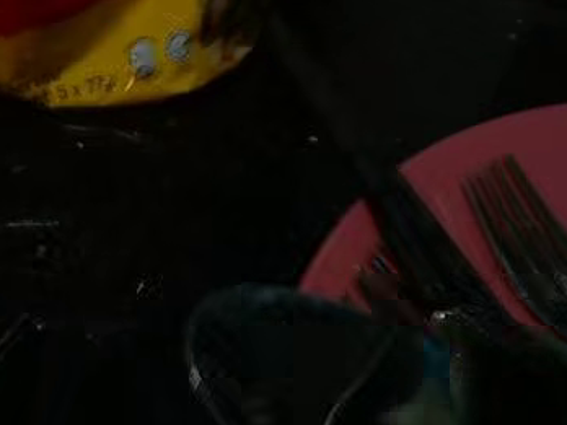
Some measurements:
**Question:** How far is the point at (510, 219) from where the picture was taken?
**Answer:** That's 169 millimetres.

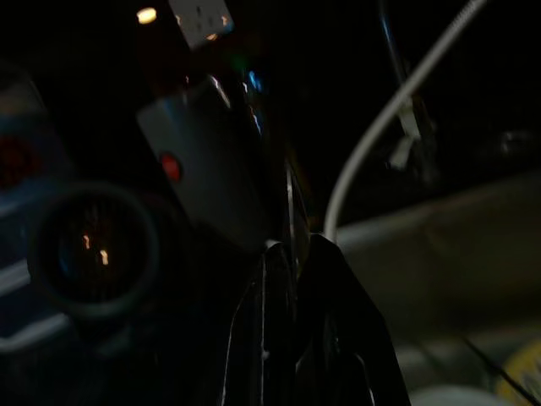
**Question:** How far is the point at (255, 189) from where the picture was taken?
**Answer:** That's 496 millimetres.

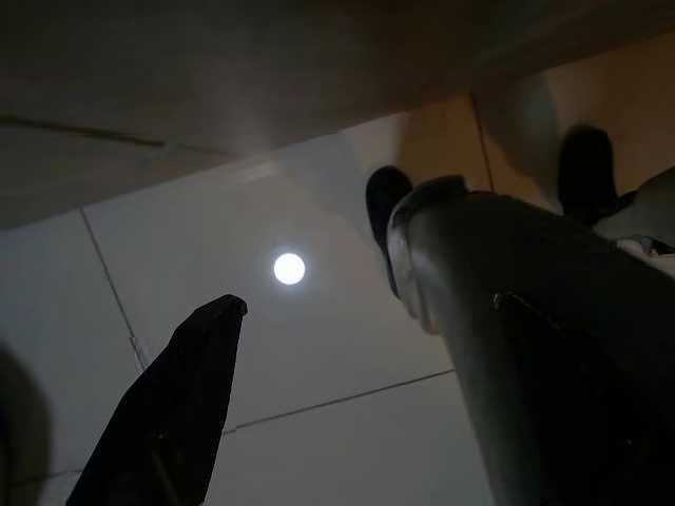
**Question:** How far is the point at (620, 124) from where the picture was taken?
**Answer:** That's 549 millimetres.

